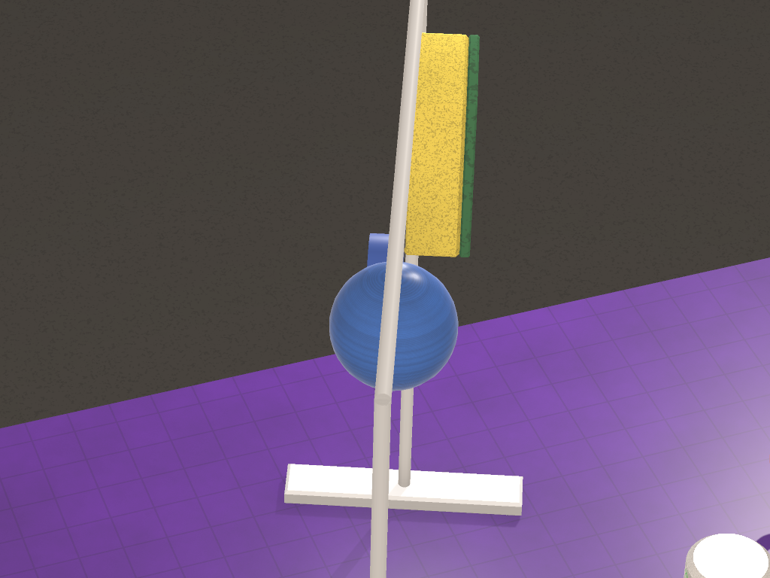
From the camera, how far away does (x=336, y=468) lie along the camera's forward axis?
77.75 inches

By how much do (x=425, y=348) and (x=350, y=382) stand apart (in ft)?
1.934

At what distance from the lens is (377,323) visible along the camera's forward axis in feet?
4.822

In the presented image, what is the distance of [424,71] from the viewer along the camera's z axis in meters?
1.621

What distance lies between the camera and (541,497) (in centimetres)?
197.5

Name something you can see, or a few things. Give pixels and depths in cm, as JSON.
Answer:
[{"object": "sponge", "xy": [444, 147], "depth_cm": 161.6}]

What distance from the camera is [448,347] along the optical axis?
4.882 ft

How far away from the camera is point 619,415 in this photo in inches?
80.34

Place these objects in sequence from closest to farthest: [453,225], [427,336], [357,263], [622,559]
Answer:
[427,336], [453,225], [622,559], [357,263]

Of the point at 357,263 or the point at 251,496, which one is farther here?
the point at 357,263

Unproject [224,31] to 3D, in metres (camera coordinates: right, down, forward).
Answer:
(-0.205, -0.328, 3.707)

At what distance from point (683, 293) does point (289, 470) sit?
0.355 metres

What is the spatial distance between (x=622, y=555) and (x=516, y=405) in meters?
0.162

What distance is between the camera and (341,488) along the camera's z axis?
6.429 ft

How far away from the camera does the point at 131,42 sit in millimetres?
3683

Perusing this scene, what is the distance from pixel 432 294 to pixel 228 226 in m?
1.926

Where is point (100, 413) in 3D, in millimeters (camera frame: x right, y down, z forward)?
(-199, 87, 2031)
